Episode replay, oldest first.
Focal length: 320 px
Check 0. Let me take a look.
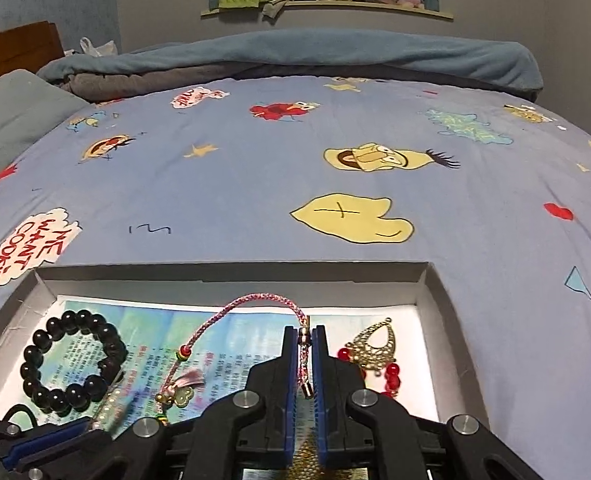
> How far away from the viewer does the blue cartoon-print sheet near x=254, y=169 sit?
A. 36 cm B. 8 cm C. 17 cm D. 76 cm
A
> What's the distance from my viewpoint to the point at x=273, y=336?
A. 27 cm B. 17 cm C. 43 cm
B
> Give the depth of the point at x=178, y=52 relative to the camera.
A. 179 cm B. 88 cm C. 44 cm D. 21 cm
B
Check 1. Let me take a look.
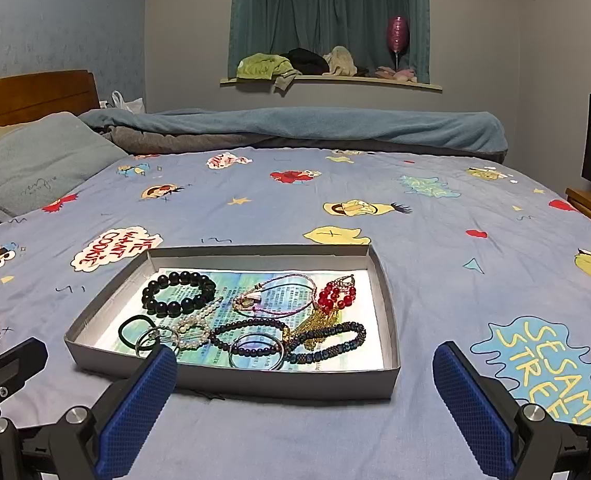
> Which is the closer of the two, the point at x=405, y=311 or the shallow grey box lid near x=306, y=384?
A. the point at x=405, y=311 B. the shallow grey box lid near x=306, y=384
B
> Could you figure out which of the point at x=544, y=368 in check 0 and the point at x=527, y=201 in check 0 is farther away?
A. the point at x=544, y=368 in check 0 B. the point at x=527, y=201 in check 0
B
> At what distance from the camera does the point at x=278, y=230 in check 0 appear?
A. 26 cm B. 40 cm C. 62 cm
A
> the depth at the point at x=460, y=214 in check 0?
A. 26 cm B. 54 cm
A
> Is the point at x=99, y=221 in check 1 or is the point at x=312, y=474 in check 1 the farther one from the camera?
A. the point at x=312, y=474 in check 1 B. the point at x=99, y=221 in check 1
B
